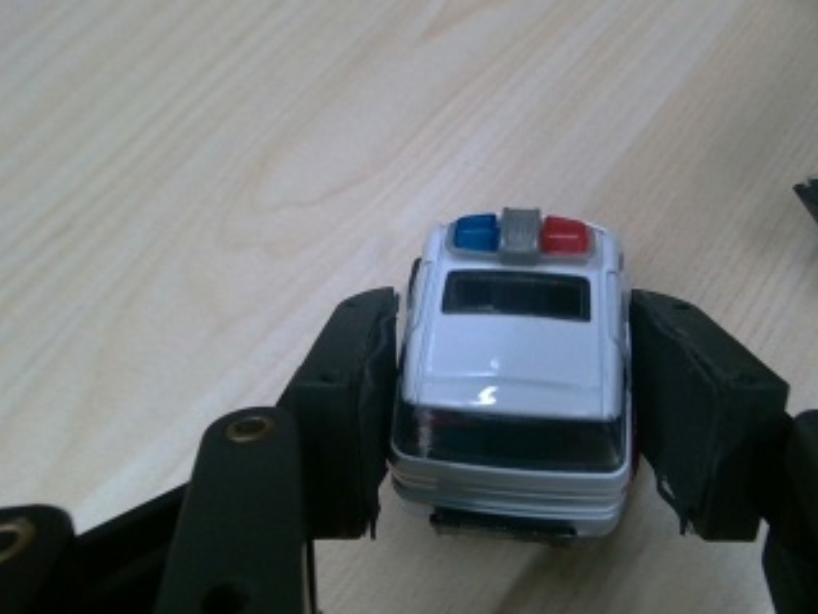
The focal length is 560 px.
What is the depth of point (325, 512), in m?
0.074
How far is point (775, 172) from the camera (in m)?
0.132
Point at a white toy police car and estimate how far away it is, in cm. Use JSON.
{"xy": [517, 372], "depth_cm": 7.3}
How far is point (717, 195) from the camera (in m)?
0.132
